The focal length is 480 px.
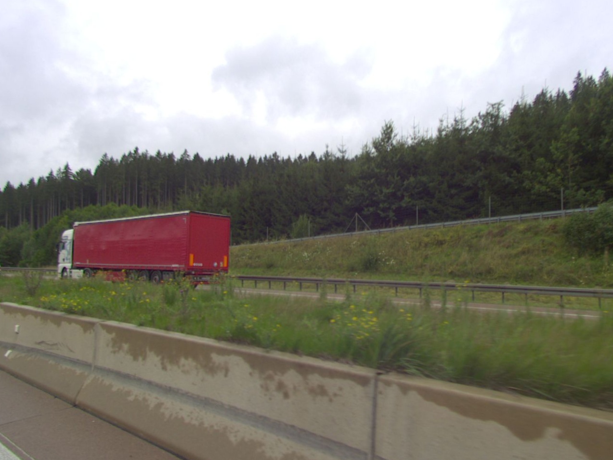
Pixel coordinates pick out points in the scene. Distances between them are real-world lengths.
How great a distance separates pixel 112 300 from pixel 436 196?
36120 mm

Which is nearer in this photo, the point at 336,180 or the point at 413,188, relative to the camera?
the point at 413,188

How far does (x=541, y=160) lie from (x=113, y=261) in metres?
30.1

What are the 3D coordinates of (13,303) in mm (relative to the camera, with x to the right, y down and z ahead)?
(-4641, 1142, 7769)

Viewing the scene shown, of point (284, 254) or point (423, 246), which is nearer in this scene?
point (423, 246)

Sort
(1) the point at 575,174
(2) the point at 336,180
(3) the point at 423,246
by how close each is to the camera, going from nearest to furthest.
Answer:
1. (3) the point at 423,246
2. (1) the point at 575,174
3. (2) the point at 336,180

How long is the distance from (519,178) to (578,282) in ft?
54.9

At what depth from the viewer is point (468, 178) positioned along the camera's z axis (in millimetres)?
40204

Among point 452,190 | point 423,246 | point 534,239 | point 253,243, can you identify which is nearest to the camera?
point 253,243

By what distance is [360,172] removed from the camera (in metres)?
42.6

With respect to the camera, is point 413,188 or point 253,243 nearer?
point 253,243

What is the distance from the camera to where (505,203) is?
3798cm

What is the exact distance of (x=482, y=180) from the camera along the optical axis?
38593 millimetres

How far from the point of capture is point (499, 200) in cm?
3783

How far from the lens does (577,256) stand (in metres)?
24.5

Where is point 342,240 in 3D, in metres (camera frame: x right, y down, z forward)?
(2.86, 0.79, 37.91)

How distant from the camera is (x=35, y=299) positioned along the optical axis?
8327 mm

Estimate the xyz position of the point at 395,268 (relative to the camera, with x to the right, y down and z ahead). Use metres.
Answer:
(5.65, 2.35, 30.16)

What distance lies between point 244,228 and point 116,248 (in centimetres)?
955

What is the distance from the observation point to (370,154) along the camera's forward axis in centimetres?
4490

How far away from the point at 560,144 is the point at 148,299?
3617 centimetres

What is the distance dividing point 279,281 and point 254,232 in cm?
552

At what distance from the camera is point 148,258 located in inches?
1040
